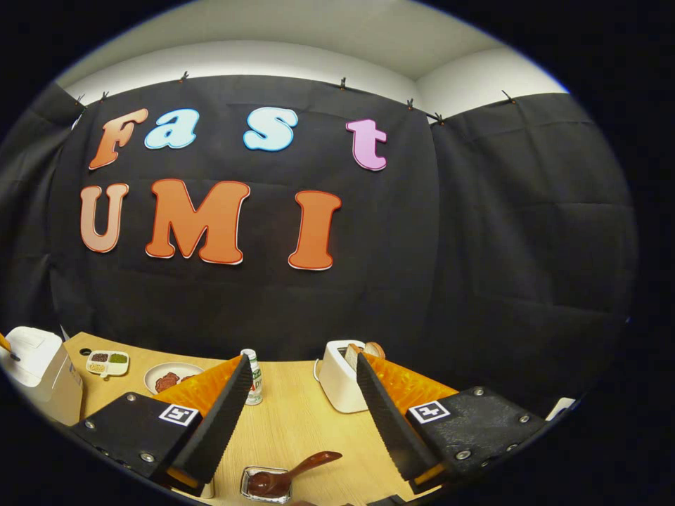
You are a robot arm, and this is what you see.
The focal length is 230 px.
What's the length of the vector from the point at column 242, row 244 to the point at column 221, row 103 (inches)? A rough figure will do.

25 inches.

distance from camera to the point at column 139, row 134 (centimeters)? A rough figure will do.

48 centimeters.

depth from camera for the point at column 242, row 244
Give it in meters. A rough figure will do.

0.66 meters.

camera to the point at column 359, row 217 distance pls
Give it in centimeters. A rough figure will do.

79 centimeters.

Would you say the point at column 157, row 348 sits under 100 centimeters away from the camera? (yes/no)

Yes.

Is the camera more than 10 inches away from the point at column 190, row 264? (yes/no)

Yes.

